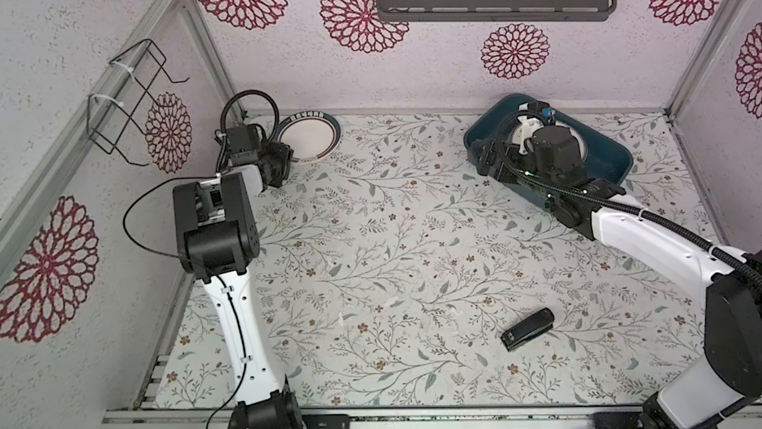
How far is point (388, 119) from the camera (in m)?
1.236
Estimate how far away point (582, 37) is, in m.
1.124
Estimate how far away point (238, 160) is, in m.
0.909
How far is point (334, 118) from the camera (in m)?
1.225
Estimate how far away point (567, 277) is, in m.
0.948
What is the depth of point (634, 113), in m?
1.258
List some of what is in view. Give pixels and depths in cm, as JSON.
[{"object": "black stapler", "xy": [544, 318], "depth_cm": 84.8}]
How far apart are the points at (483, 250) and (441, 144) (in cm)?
32.2
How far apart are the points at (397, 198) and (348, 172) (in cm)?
14.6
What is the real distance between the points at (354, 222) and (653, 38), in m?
0.843
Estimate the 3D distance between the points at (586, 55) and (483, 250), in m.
0.566
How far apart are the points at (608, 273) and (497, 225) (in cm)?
24.6
